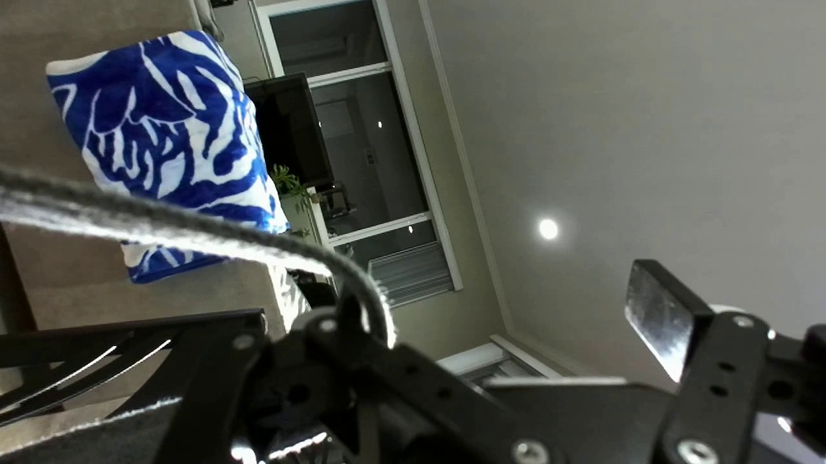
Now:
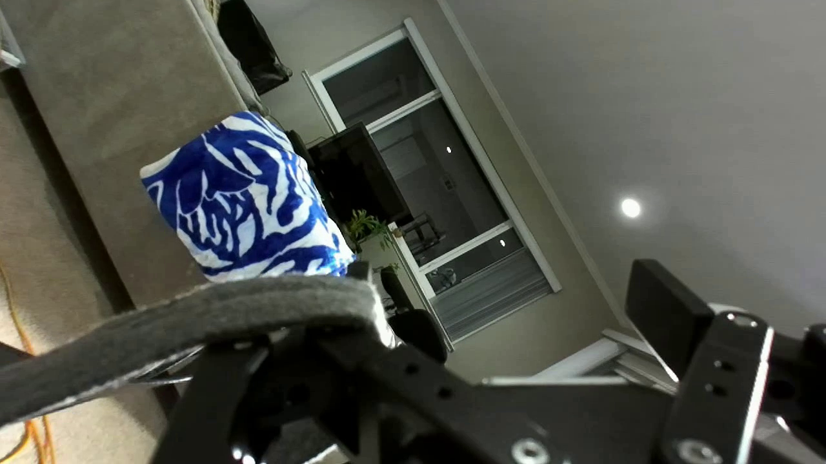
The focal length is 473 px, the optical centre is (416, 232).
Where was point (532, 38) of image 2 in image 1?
[498, 41]
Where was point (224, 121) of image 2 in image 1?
[172, 35]
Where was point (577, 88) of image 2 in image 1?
[529, 103]
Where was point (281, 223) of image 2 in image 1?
[217, 171]
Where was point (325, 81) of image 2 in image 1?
[272, 17]
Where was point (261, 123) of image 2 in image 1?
[215, 50]
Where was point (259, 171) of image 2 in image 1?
[203, 106]
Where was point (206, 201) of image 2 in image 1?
[129, 124]
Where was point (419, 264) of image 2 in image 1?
[329, 235]
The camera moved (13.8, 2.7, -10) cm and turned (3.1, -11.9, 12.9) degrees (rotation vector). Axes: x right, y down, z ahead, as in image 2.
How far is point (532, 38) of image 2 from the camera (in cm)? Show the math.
Match in image 1: (498, 41)
Lens distortion: small
Without the rotation = (498, 41) rotated by (-3.1, 11.9, -12.9) degrees = (556, 37)
Disparity in x = 556 - 532 = 24 px
Pixels from centre = 556 - 416 = 140 px
Depth = (focal length · move right - pixels from centre · move ahead) / disparity = (473 · 13.8 - 140 · (-10)) / 24 = (6527.4 - (-1400)) / 24 = 7927.4 / 24 = 330.3 cm
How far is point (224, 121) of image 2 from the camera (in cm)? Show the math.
Match in image 1: (172, 35)
Lens distortion: small
Without the rotation = (172, 35) rotated by (-3.1, 11.9, -12.9) degrees = (258, 122)
Disparity in x = 258 - 224 = 34 px
Pixels from centre = 258 - 416 = -158 px
Depth = (focal length · move right - pixels from centre · move ahead) / disparity = (473 · 13.8 - (-158) · (-10)) / 34 = (6527.4 - 1580) / 34 = 4947.4 / 34 = 145.5 cm
